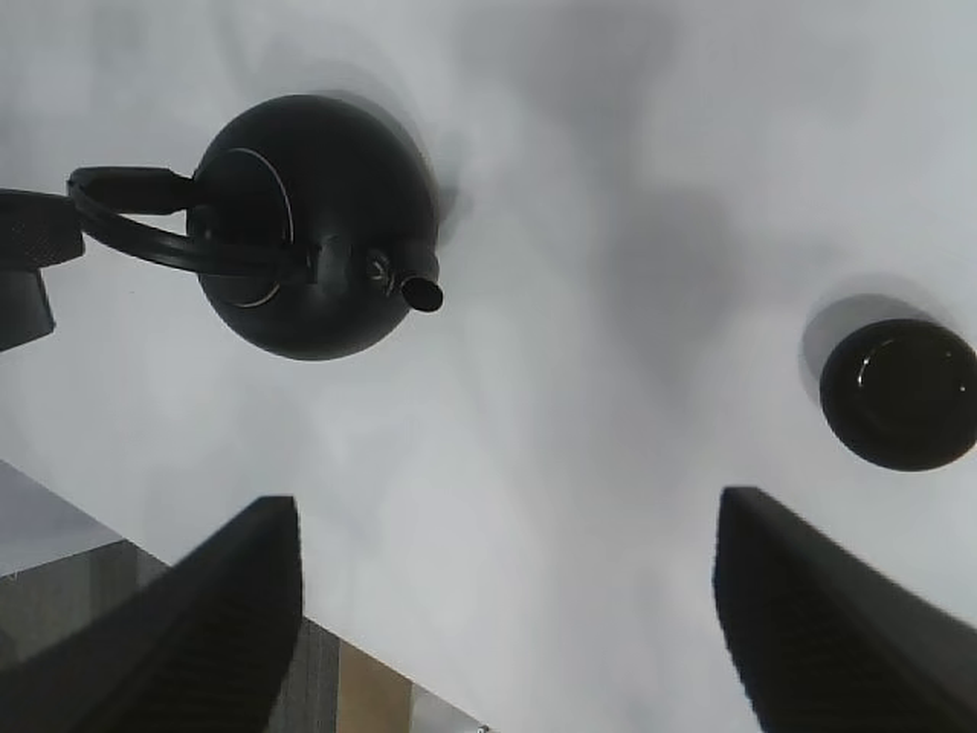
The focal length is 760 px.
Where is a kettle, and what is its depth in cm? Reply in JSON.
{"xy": [313, 229], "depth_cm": 32.4}
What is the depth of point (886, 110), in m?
0.28
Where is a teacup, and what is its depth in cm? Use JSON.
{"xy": [899, 391], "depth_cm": 27.4}
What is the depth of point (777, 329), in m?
0.31
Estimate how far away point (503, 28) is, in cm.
37.1
